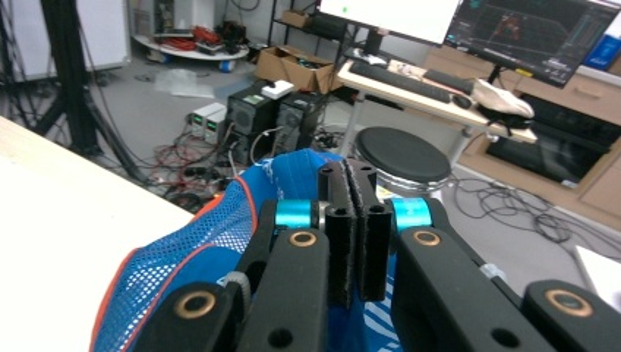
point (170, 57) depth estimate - 107 in
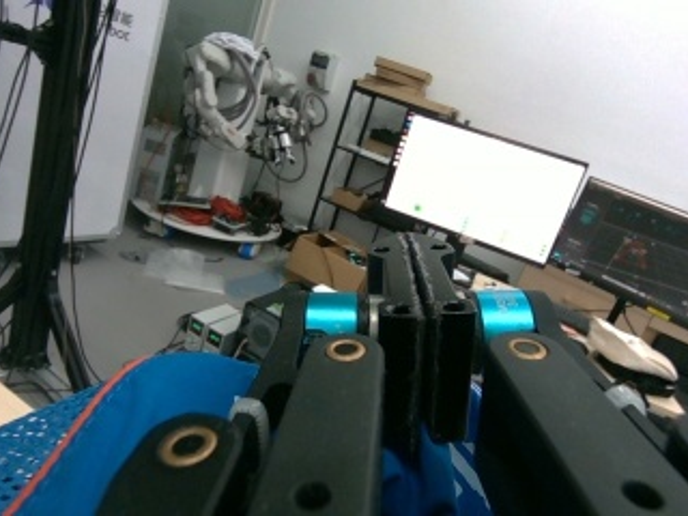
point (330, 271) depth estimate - 105 in
